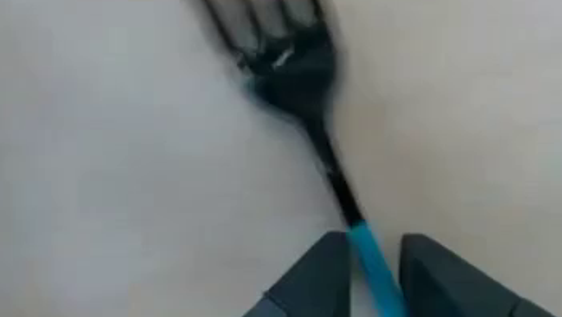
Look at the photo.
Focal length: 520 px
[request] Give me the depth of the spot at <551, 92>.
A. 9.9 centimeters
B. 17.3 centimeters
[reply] A
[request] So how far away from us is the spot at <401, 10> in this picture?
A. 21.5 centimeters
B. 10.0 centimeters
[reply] B
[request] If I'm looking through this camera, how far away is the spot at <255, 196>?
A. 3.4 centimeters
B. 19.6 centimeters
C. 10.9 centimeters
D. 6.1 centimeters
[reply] C
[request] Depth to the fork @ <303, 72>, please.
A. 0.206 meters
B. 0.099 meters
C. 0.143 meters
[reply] B
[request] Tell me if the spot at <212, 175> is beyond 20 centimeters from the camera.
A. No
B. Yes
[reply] A
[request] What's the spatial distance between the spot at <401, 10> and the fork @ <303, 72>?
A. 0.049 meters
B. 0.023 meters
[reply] B
